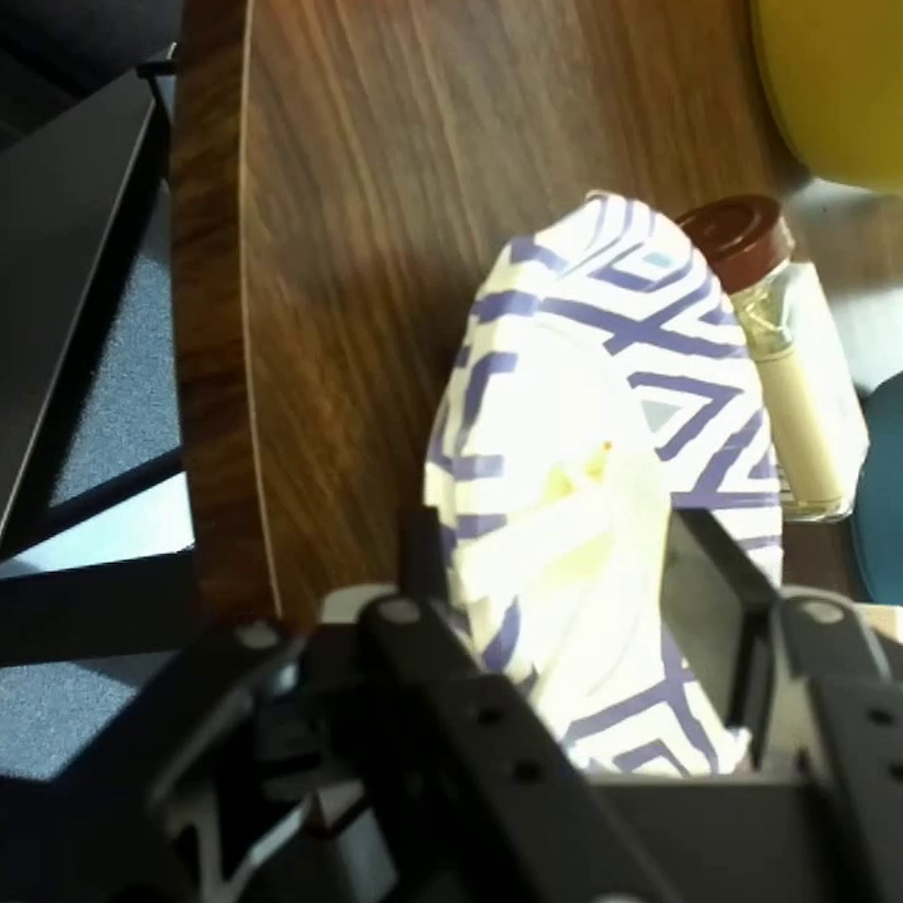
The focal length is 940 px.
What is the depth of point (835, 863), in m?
0.08
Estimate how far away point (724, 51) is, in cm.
36.1
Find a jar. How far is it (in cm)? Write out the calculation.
Pixel: (737, 228)
Endpoints: (729, 198), (844, 515)
Size in the image = sqrt((844 - 729)^2 + (515 - 198)^2) = 337 px
Physical size ≈ 10.9 cm
Depth = focal length * physical size / size in the image = 940 * 10.9 / 337 = 30.4 cm
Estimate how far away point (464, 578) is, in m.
0.17
